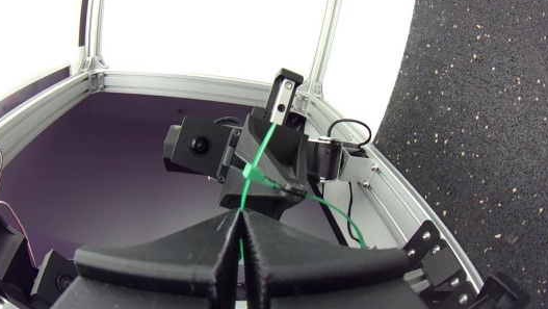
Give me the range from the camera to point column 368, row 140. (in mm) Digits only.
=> 472
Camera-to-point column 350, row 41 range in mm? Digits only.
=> 591
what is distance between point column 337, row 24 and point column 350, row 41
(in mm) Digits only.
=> 114
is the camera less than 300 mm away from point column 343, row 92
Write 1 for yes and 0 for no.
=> 0
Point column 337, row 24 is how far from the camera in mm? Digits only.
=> 655
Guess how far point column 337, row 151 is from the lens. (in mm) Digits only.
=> 410
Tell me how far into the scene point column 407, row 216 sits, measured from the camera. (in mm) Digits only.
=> 339
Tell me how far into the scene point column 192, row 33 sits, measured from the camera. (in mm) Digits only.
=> 638
